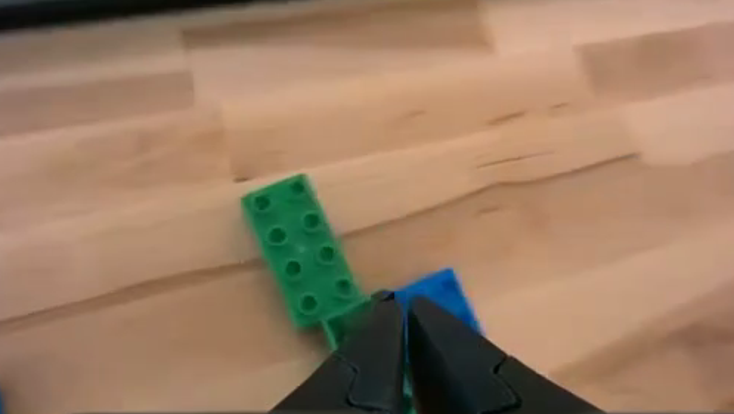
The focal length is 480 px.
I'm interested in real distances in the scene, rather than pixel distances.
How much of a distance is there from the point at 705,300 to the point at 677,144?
9.6cm

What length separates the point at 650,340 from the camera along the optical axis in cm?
25.5

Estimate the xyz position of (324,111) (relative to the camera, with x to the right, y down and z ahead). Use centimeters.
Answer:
(-2.2, -4.9, 25.0)

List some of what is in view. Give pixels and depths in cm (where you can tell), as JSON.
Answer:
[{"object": "blue brick", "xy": [445, 293]}, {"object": "green brick", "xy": [300, 249], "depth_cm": 20.8}]

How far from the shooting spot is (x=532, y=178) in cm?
26.7

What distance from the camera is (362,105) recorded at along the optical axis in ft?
0.84

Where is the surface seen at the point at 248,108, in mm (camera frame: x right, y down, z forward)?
(-59, -49, 241)

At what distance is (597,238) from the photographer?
265 millimetres

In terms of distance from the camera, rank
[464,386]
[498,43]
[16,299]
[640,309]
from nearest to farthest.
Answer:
[464,386]
[16,299]
[640,309]
[498,43]

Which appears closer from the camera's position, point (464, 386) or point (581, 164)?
point (464, 386)

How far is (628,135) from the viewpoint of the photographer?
0.29 meters

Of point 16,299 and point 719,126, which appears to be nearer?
point 16,299

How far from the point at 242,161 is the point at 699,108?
0.29 metres

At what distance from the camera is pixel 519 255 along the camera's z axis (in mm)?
252

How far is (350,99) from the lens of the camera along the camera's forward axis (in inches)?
10.03

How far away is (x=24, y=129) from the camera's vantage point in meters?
0.21

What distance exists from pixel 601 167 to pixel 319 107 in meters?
0.17

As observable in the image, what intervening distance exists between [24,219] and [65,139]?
0.131ft
